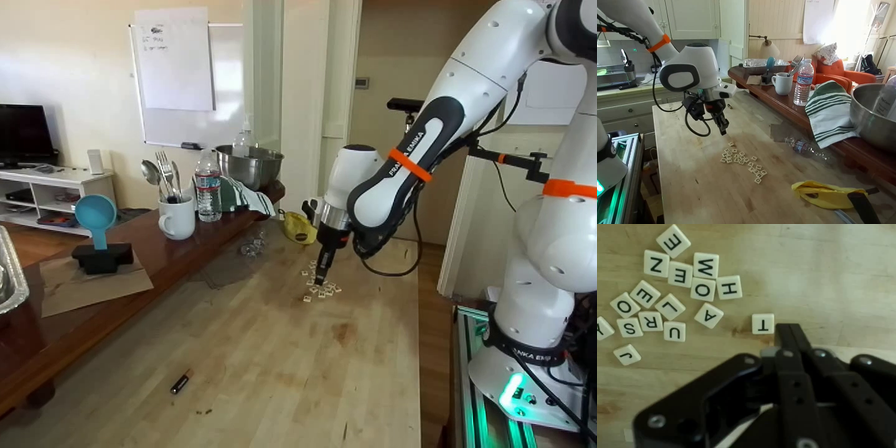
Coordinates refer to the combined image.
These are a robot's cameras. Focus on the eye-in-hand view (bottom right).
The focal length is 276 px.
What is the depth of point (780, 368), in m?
0.113
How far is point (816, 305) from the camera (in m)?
0.228
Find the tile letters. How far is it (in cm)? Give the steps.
Pixel: (709, 315)
Endpoints: (700, 309), (718, 321)
Size in the image = √((718 − 700)² + (321 − 309)²) = 22 px
True size ≈ 1.9 cm
Distance = focal length × true size / size in the image = 276 × 1.9 / 22 = 23.8 cm
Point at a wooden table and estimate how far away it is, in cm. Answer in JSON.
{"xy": [851, 272], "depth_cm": 21.2}
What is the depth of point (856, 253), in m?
0.204
